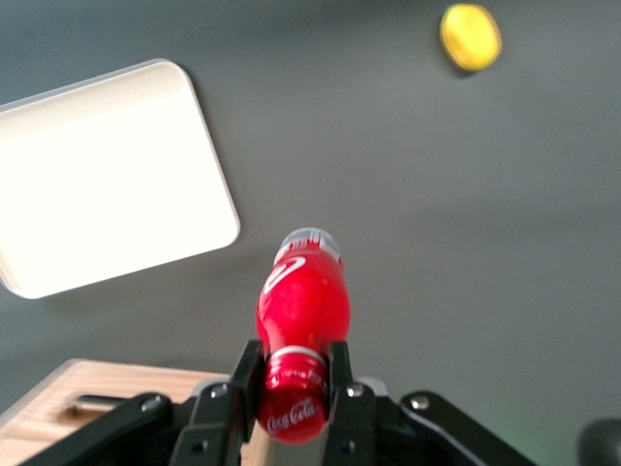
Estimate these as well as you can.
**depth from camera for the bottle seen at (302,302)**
18.0cm.

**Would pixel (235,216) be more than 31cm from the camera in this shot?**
yep

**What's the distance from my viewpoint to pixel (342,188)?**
54.0cm, roughly.

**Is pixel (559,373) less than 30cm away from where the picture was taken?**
nope

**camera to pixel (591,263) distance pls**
About 56.9cm from the camera.

